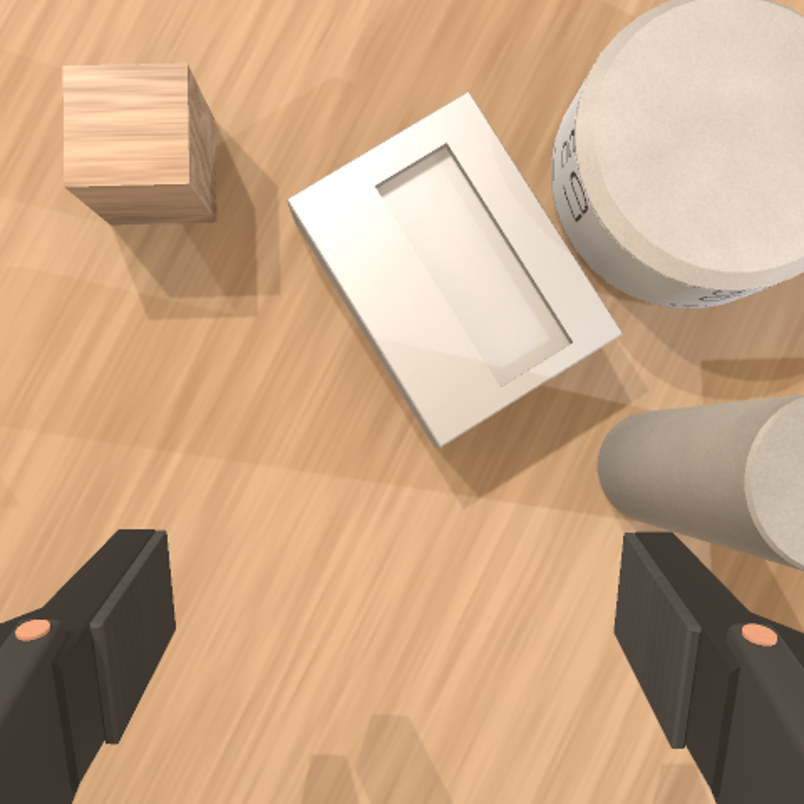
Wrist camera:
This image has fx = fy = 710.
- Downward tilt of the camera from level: 86 degrees
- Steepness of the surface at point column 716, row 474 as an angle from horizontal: 90 degrees
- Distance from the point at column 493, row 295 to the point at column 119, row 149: 4.4 inches
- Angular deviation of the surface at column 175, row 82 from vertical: 90 degrees
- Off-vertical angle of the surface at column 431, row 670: 90 degrees
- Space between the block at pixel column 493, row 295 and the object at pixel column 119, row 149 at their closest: 1.0 inches
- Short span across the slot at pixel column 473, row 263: 1.0 inches
